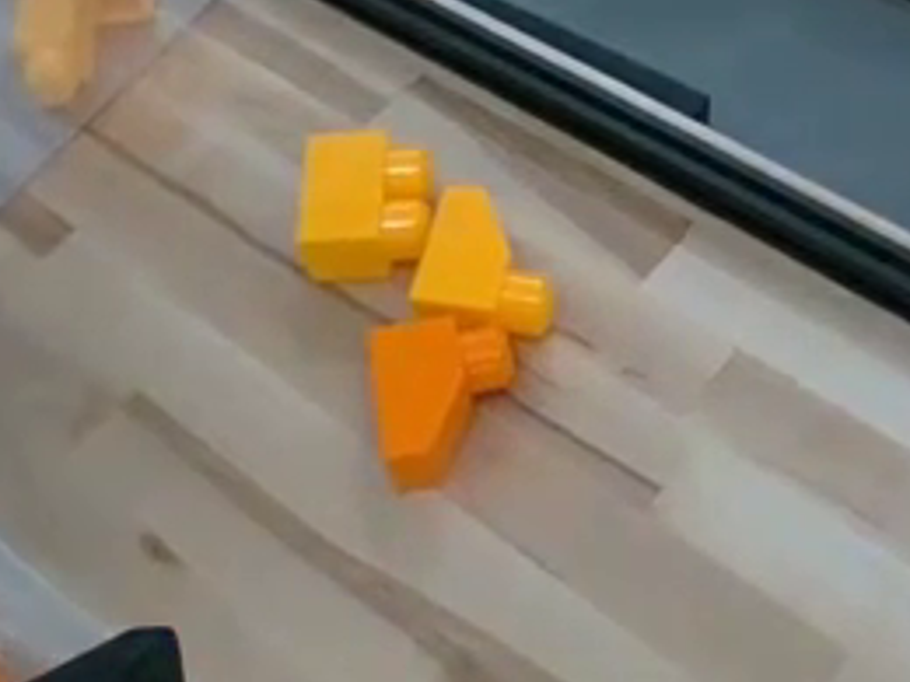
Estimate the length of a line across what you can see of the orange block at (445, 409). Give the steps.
Real size ≈ 6.0 cm
Edges: (436, 318), (451, 461)
Apparent size = √((451 − 436)² + (461 − 318)²) = 144 px
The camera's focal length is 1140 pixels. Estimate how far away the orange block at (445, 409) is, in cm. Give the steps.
Distance = focal length × real size ÷ apparent size = 1140 × 6.0 ÷ 144 = 47.5 cm
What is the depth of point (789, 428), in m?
0.473
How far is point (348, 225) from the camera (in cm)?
50.6
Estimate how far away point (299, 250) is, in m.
0.542
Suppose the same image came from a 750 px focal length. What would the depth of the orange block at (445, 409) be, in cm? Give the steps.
Distance = focal length × real size ÷ apparent size = 750 × 6.0 ÷ 144 = 31.2 cm
